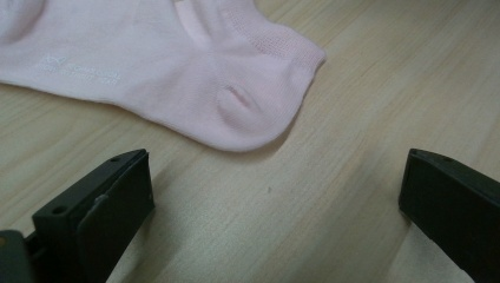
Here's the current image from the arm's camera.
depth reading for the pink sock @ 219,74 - 120 millimeters
